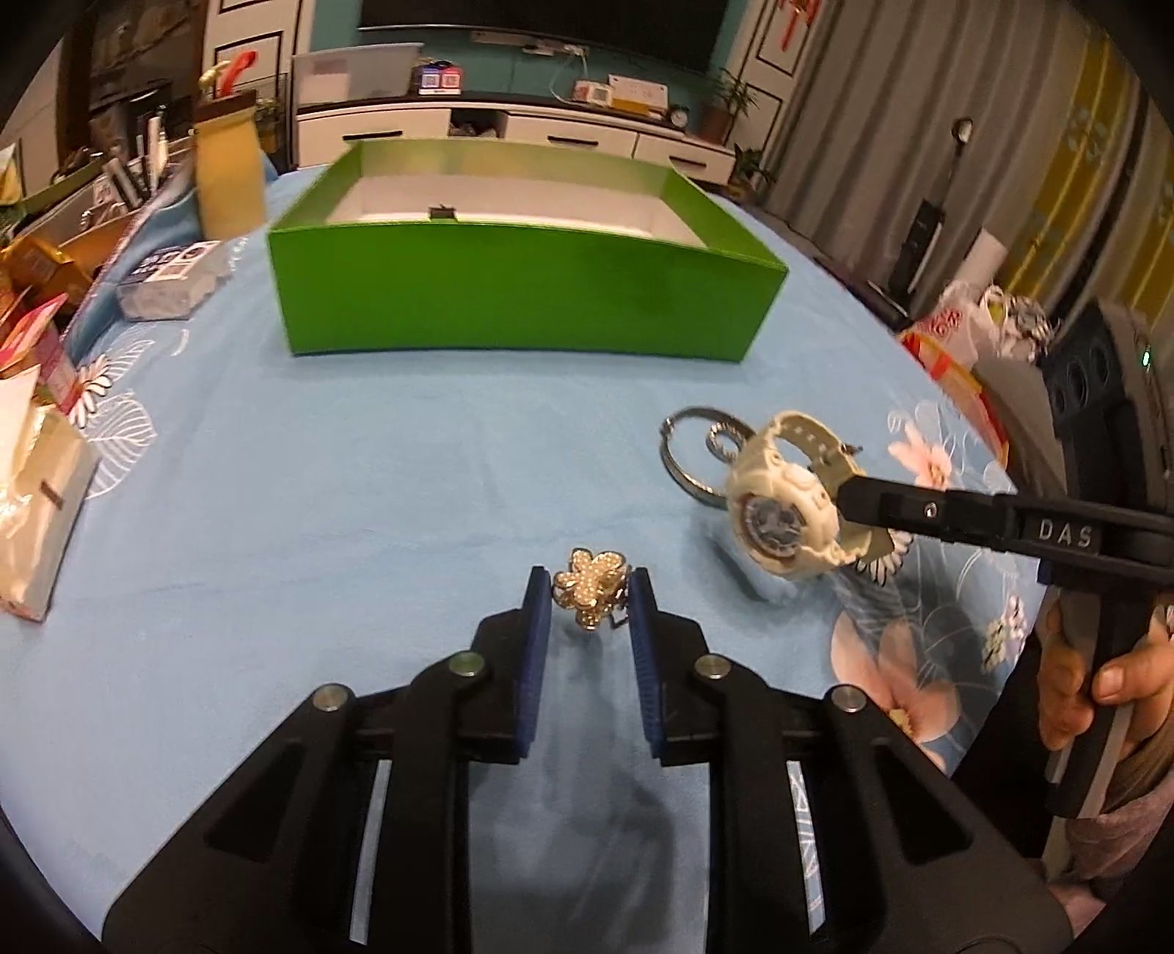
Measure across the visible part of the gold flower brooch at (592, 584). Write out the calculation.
Actual span ~ 2.3 cm
Edge pixels: (567, 610), (621, 555)
Span in pixels = sqrt((621 - 567)**2 + (610 - 555)**2) = 77 px
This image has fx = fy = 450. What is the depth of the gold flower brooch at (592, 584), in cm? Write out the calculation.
Distance from the camera = focal length * actual span / span in pixels = 450 * 2.3 / 77 = 13.4 cm
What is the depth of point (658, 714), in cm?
7.4
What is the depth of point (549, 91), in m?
1.541
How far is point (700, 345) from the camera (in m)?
0.257
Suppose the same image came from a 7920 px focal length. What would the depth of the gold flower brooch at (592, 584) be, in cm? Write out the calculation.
Distance from the camera = focal length * actual span / span in pixels = 7920 * 2.3 / 77 = 236.6 cm
